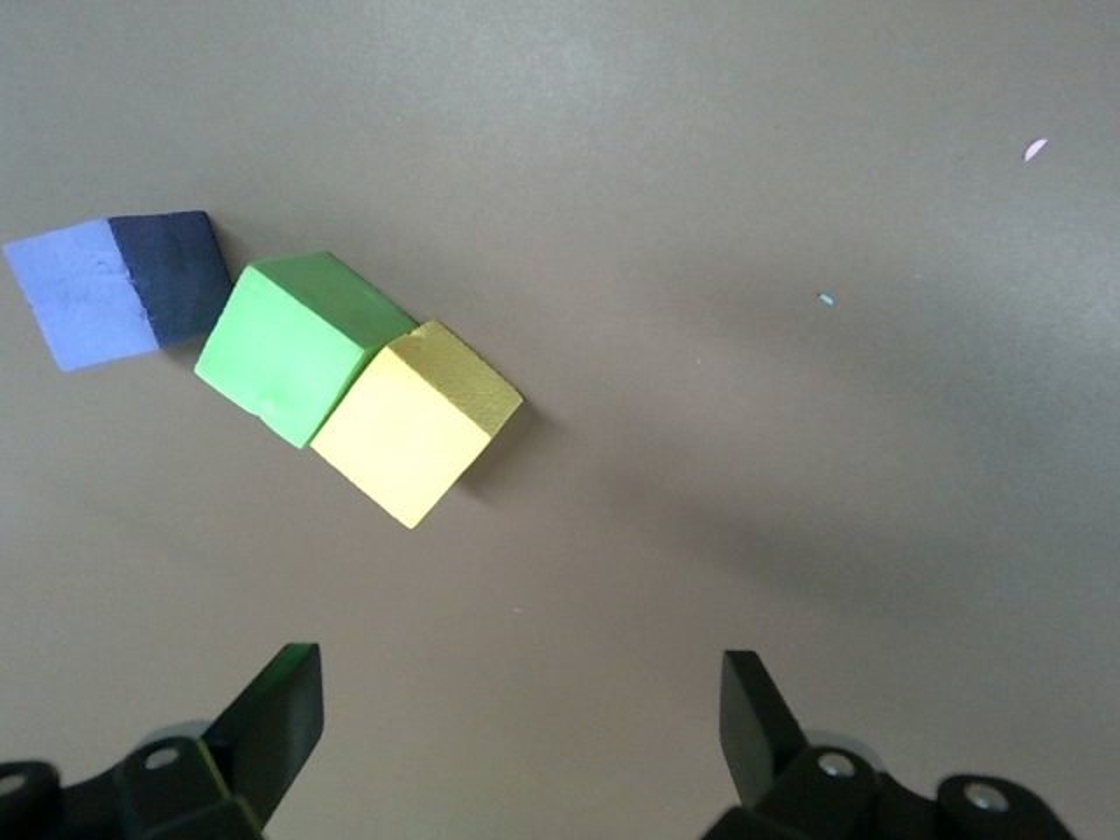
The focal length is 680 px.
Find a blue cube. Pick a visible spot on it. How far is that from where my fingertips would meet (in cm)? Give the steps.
Where the fingertips would meet: pixel (522, 683), depth ≈ 16.4 cm
Blue cube: pixel (118, 287), depth ≈ 29.3 cm
Ahead = object depth − fingertip depth = 29.3 − 16.4 = 12.9 cm
Right of the fingertips ≈ -18.5 cm
Down from the fingertips ≈ -12.3 cm
Total distance = √(ahead² + right² + down²) = √(12.9² + (-18.5)² + (-12.3)²) = 25.7 cm
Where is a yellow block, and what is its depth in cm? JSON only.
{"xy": [422, 412], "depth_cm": 28.6}
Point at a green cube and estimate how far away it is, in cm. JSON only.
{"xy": [301, 328], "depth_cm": 28.3}
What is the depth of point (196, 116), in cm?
32.0
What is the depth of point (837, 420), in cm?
31.1
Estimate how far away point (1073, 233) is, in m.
0.267
